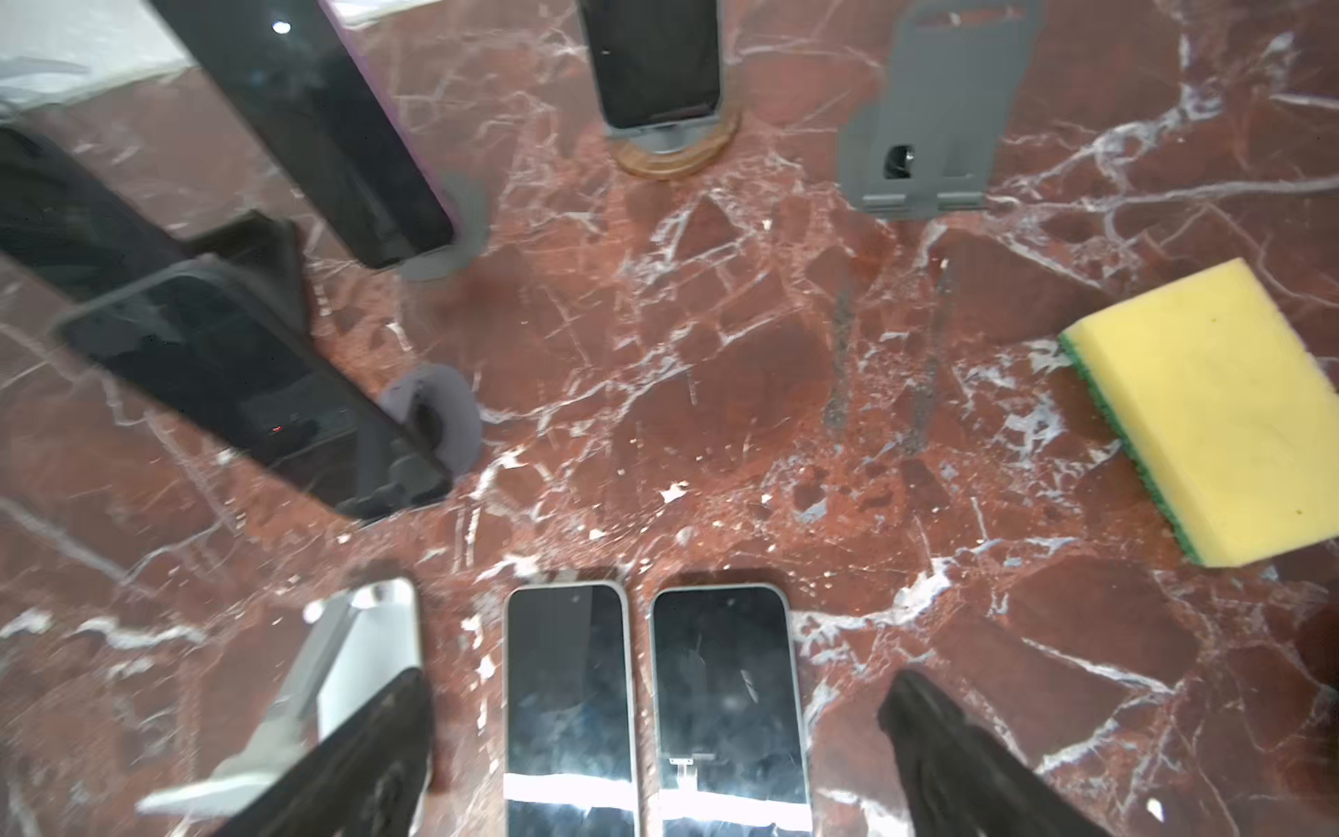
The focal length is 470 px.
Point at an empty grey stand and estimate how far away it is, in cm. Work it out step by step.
Pixel: (935, 109)
Edge pixels: (885, 84), (1007, 124)
Apparent size = √((1007 - 885)² + (124 - 84)²) = 128 px
Actual size ≈ 6.2 cm
Distance from the camera = focal length · actual size / apparent size = 470 · 6.2 / 128 = 22.8 cm
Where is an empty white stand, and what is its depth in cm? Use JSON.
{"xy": [354, 653], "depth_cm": 28.1}
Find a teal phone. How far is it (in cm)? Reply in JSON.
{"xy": [656, 58], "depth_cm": 24.9}
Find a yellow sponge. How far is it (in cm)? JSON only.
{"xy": [1204, 413], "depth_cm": 20.8}
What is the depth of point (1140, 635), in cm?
21.4
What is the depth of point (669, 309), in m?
0.29
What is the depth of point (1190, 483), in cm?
20.5
